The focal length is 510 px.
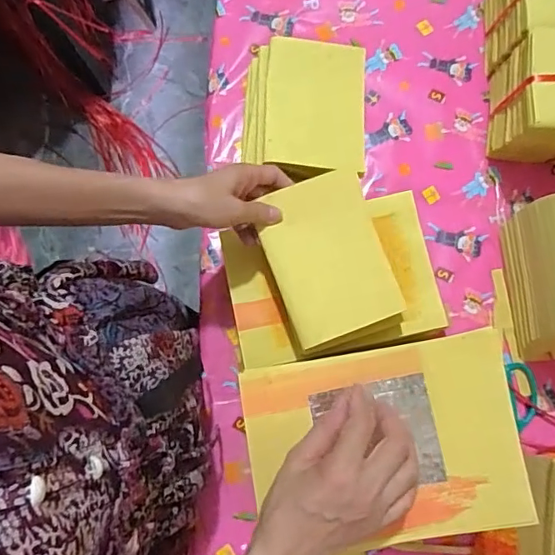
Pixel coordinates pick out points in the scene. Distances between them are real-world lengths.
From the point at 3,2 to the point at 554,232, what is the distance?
1.206 metres

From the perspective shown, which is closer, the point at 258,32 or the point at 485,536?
the point at 485,536

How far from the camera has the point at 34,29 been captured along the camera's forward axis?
1174 millimetres

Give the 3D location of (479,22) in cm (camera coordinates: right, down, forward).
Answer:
(28.5, -35.9, 68.7)

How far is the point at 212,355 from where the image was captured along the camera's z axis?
629 millimetres

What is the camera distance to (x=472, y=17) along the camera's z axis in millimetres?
686

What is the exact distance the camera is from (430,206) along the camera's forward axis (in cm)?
66.1

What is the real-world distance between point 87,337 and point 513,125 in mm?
524

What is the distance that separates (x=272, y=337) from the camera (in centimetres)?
55.8

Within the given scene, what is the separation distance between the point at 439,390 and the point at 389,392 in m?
0.044

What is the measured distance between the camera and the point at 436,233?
0.648 metres

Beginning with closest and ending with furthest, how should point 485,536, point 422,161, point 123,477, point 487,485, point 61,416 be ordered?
point 61,416 → point 123,477 → point 487,485 → point 485,536 → point 422,161

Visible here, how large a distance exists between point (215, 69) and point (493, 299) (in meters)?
0.480

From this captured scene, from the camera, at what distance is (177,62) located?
4.885 feet

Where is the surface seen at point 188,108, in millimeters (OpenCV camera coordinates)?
(-256, -492, 1471)

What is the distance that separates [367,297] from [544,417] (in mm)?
301

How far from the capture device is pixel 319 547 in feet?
1.175

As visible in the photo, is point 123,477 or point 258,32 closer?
point 123,477

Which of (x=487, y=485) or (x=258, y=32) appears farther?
(x=258, y=32)

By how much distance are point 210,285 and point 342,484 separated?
344mm

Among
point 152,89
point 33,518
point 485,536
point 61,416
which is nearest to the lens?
point 33,518

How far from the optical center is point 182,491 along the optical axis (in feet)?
1.468

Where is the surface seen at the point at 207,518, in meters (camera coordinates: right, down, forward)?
(-0.080, 0.282, 0.615)
